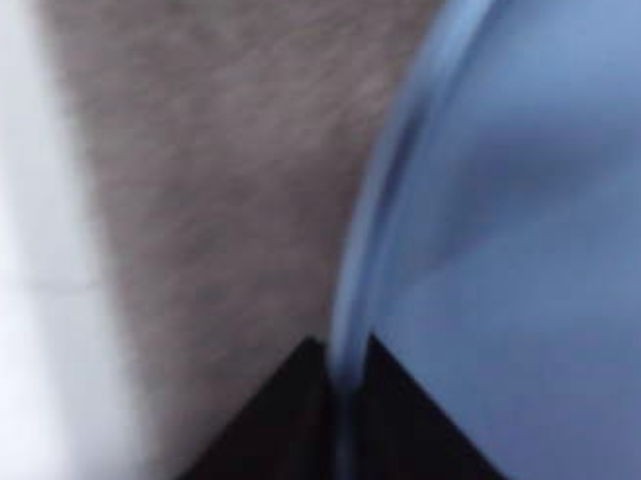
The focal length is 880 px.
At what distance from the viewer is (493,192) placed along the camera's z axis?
0.462ft

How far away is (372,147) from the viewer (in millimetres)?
183

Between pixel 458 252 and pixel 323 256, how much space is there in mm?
50

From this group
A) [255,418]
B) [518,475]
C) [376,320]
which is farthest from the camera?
[518,475]

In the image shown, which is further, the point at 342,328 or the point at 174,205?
the point at 174,205

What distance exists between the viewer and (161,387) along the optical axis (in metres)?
0.182

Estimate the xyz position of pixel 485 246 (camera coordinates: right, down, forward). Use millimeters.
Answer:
(27, 1, 142)

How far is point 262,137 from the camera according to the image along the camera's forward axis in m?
0.179

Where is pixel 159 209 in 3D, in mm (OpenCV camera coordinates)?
(-32, -6, 177)

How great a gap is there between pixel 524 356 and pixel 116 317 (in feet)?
0.262

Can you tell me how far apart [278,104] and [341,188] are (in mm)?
22

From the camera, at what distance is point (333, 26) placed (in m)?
0.178

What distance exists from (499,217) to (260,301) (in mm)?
61

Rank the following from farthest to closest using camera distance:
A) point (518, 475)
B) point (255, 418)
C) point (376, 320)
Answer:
point (518, 475) > point (376, 320) > point (255, 418)

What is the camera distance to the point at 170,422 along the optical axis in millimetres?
184

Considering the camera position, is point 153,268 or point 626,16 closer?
point 626,16

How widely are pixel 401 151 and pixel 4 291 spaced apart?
97mm

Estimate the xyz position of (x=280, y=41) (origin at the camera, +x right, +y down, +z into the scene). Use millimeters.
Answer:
(-8, -40, 177)

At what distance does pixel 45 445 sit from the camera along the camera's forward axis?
0.180m

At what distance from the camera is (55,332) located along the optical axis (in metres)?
0.177

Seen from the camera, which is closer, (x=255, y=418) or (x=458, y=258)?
(x=255, y=418)

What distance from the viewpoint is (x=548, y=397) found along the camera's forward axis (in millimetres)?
158

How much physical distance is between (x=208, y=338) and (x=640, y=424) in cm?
8.5
